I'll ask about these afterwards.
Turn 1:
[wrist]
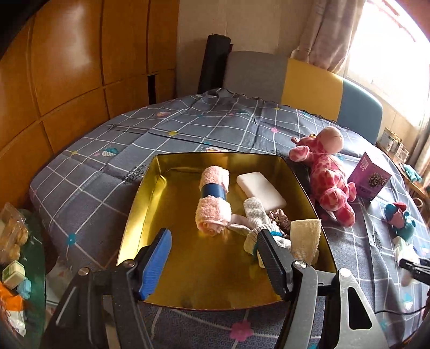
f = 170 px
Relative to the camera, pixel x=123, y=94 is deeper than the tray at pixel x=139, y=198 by 506 mm.
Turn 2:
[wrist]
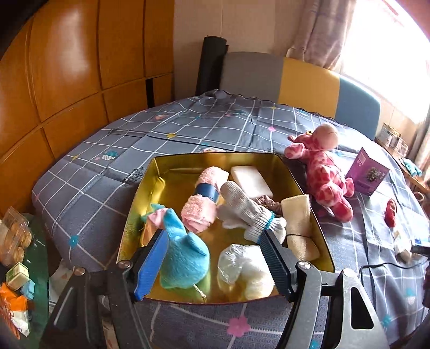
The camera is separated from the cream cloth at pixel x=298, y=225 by 221 mm.
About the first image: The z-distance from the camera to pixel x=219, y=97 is 884 mm.
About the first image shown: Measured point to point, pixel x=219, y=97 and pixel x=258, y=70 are 312 mm apart.
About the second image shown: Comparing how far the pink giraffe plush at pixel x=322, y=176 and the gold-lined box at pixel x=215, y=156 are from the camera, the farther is the gold-lined box.
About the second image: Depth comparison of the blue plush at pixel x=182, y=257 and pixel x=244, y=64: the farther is pixel x=244, y=64.
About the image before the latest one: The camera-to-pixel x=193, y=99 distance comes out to 782 mm.
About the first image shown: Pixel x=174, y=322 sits 151 mm from the camera.
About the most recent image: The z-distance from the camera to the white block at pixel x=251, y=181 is 319 mm.
